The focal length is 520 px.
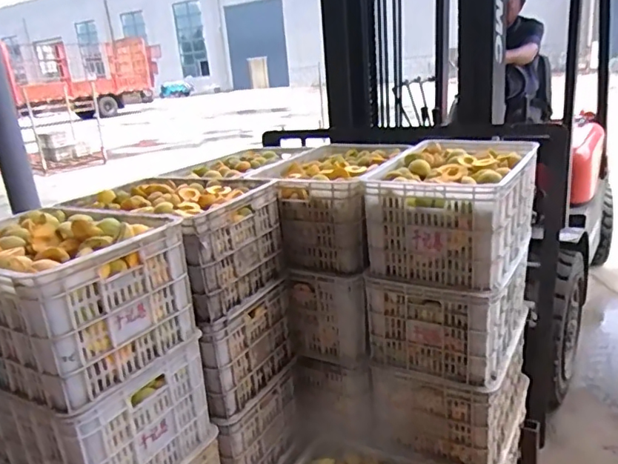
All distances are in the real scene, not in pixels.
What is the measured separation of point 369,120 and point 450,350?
126.5 centimetres

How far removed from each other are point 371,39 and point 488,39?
557mm

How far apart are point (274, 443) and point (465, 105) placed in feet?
4.541

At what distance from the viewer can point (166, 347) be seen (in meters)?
1.077

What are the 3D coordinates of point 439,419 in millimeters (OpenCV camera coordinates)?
(343, 494, 1362)

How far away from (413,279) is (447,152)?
42.0cm

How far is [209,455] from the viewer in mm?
1228

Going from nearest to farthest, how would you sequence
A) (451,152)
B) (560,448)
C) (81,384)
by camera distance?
(81,384) → (451,152) → (560,448)

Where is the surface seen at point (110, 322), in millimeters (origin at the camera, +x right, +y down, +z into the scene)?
(-366, 166, 952)

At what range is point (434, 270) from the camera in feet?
4.133

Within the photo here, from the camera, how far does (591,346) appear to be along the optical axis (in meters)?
2.465

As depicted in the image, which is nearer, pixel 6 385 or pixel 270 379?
pixel 6 385

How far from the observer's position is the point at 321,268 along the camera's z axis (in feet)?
4.666

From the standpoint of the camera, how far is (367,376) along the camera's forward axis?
1466 millimetres

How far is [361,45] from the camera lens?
2.169 metres

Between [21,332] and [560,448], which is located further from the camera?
[560,448]

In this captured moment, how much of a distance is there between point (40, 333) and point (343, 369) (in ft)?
2.815

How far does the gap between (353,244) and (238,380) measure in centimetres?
45.4

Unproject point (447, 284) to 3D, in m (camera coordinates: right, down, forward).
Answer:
(0.335, 0.127, 1.250)

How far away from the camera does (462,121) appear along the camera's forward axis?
6.459ft

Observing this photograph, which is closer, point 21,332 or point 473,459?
point 21,332

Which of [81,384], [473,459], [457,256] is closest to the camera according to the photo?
[81,384]

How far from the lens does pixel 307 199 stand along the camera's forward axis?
4.511ft
